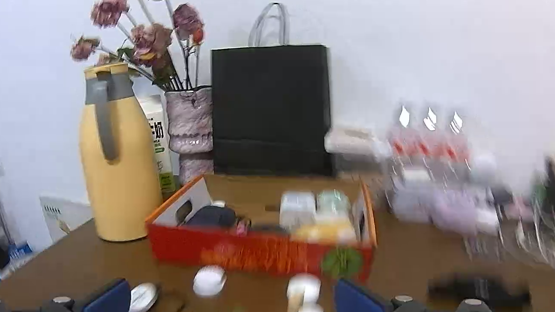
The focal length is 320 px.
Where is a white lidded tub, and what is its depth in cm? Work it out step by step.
Pixel: (296, 205)
Opposite edges: (279, 211), (315, 212)
Size in pixels = sqrt((315 - 279)**2 + (212 - 211)**2) = 36 px
Actual size ~ 6.4 cm
Depth = focal length * actual size / size in pixels = 320 * 6.4 / 36 = 56.9 cm
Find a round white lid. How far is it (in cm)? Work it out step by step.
Pixel: (208, 280)
Opposite edges: (193, 281), (225, 281)
Size in pixels = 225 - 193 = 32 px
Actual size ~ 4.3 cm
Depth = focal length * actual size / size in pixels = 320 * 4.3 / 32 = 43.0 cm
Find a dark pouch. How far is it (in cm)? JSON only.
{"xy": [211, 216], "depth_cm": 57.2}
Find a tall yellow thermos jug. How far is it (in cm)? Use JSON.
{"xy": [118, 169], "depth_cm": 50.3}
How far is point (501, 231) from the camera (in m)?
0.47
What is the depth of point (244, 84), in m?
0.63
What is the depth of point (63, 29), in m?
0.88
